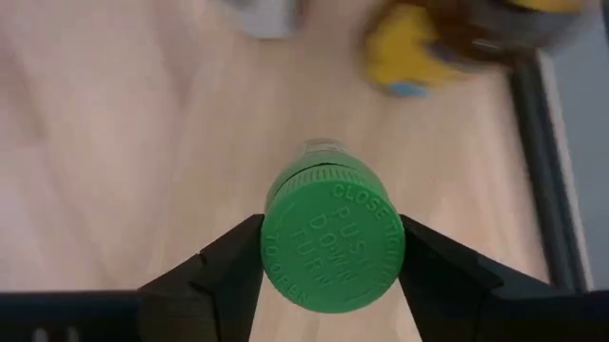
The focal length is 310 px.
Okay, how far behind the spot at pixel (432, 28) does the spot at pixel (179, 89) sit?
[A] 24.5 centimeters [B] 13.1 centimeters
B

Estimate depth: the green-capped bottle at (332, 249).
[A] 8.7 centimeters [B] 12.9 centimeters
A

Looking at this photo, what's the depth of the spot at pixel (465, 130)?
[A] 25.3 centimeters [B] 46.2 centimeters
A

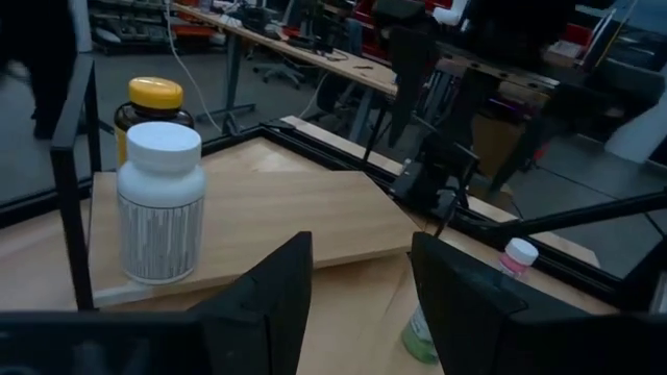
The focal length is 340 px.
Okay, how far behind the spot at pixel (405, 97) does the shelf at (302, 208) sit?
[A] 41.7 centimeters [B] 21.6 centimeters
B

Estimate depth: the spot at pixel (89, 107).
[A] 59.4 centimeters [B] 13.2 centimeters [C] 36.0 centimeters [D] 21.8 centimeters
C

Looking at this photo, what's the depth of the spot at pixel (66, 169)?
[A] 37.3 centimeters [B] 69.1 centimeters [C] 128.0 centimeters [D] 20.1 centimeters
D

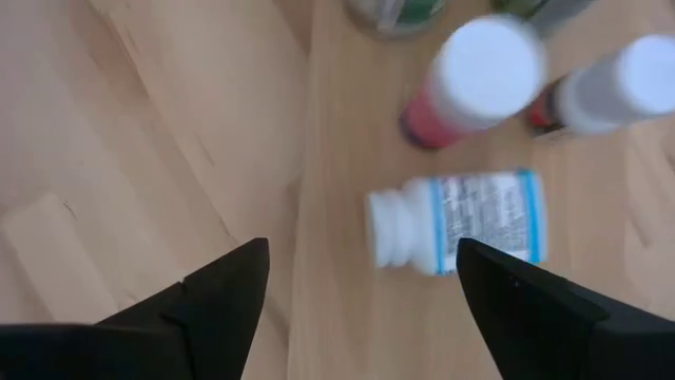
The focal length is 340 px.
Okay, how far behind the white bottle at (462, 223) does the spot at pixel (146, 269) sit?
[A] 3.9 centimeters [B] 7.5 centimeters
B

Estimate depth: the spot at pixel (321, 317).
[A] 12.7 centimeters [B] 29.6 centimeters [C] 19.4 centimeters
C

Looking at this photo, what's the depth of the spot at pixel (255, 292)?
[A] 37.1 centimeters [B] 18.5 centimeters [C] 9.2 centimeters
C

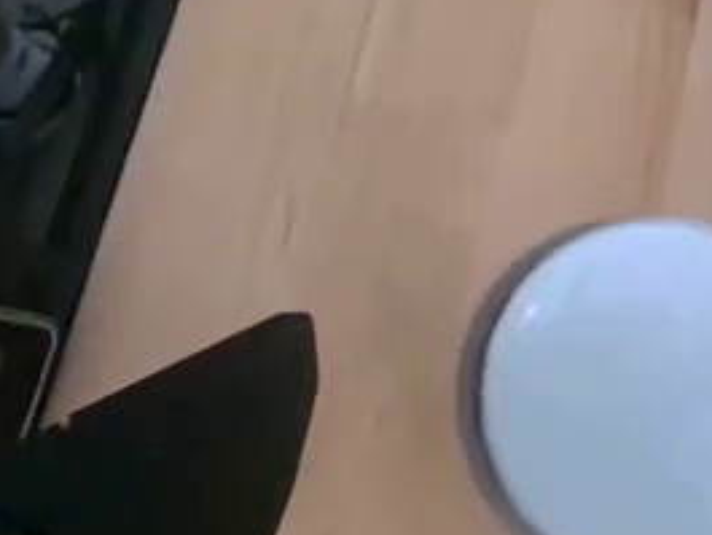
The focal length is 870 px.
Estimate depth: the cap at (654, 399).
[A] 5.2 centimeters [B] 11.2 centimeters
B

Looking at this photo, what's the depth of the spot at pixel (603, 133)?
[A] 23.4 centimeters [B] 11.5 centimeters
A

